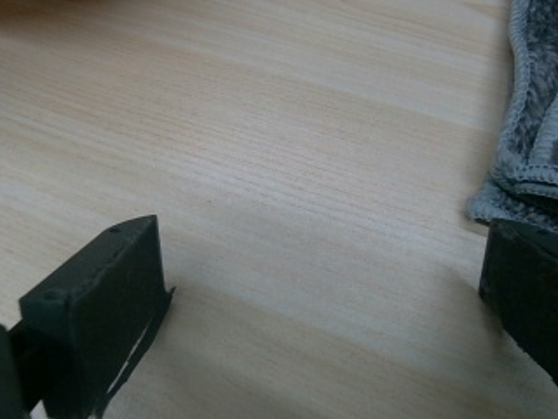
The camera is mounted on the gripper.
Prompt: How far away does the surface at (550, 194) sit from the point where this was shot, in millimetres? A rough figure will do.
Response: 98 mm.

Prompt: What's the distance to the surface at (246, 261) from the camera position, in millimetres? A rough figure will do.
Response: That's 105 mm.

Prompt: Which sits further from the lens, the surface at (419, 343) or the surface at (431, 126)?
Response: Looks like the surface at (431, 126).

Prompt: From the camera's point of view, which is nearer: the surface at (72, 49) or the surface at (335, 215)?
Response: The surface at (335, 215) is closest.

